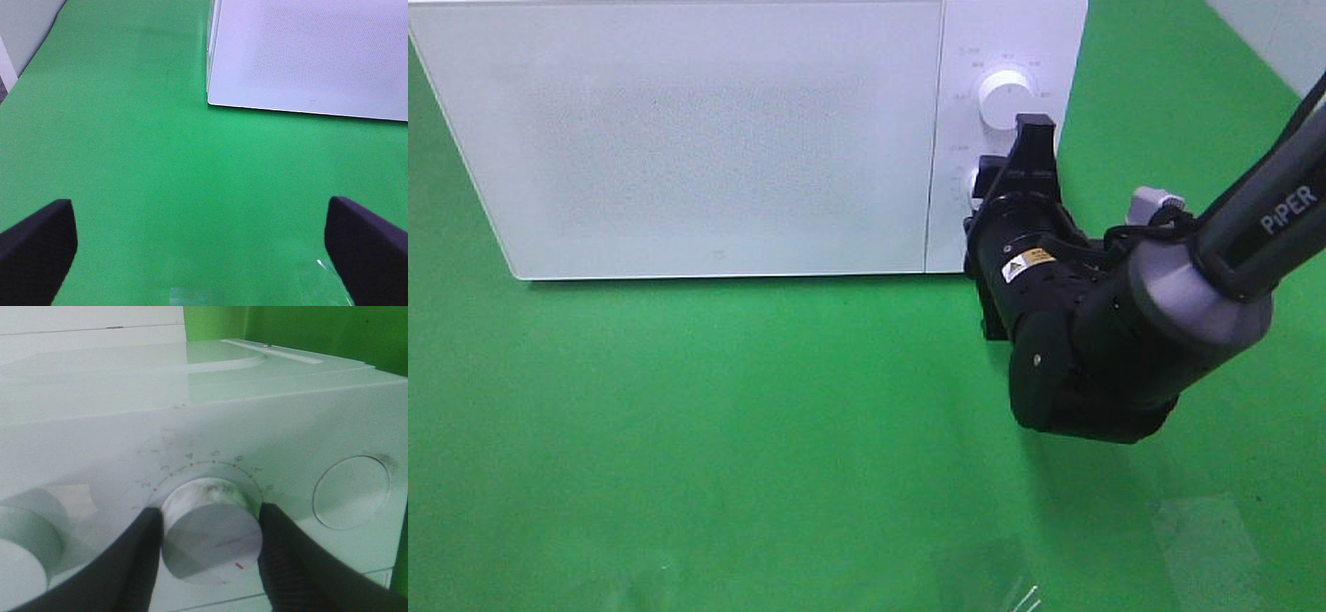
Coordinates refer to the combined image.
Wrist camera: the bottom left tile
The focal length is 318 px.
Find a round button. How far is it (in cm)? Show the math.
Position in the image: (351, 491)
Edges: (318, 520), (382, 464)
Apparent size = sqrt((382 - 318)^2 + (520 - 464)^2) = 85 px
Real size: about 3.5 cm
Distance from the camera = focal length * real size / apparent size = 318 * 3.5 / 85 = 13.1 cm
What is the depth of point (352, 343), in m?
0.193
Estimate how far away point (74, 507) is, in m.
0.118
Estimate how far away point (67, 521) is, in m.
0.120
